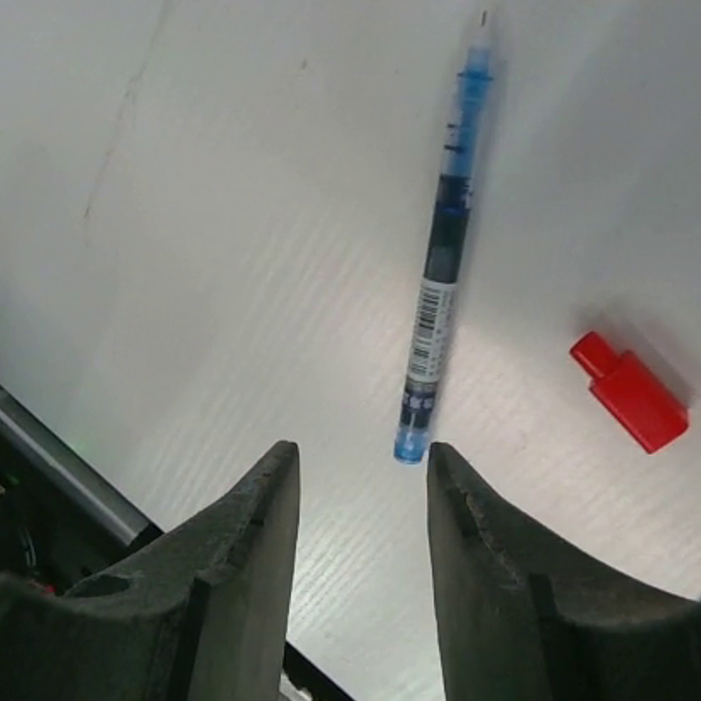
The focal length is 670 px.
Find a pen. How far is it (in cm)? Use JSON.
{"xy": [473, 80], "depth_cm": 16.3}
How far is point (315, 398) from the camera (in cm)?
21.7
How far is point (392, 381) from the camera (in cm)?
20.4
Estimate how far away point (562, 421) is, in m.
0.19
